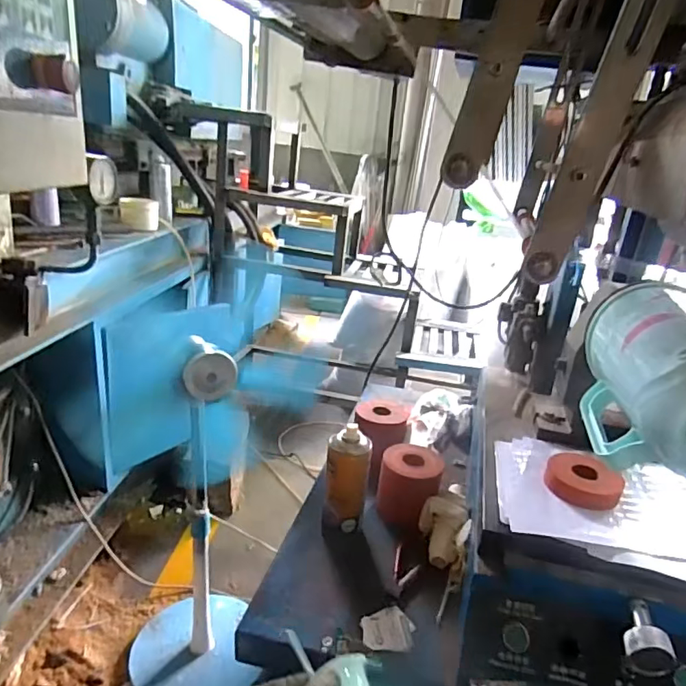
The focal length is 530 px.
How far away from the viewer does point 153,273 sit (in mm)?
1676

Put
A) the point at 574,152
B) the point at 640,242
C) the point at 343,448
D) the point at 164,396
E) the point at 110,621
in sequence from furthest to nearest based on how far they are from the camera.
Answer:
the point at 164,396, the point at 110,621, the point at 640,242, the point at 343,448, the point at 574,152

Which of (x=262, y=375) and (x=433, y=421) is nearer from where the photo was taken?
(x=433, y=421)

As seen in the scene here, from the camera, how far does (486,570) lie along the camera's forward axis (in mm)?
599

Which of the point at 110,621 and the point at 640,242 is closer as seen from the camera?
the point at 640,242

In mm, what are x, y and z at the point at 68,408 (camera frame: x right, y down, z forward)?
(-699, 171, 1385)

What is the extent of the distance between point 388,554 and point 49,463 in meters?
1.04

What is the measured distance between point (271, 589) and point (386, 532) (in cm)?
20.1

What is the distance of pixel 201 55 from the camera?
2.36 m

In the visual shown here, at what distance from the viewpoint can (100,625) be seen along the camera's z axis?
4.402ft

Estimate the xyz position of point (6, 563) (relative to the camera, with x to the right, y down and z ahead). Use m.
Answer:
(-0.761, 0.503, 1.215)

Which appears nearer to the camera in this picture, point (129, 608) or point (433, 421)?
point (433, 421)

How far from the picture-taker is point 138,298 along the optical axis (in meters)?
1.52

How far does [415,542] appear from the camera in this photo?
0.80 m

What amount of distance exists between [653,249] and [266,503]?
147.9cm

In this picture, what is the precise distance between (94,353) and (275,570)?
87.2 centimetres

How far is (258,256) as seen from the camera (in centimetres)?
240.7

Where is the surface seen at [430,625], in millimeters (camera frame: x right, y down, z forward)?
(114, 367, 661)

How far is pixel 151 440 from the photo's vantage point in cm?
160.9

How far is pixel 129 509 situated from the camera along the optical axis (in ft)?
5.45

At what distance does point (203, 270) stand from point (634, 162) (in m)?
1.69

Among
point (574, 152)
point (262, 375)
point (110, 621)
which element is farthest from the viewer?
point (262, 375)

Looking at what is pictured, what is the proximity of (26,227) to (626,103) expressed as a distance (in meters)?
1.48
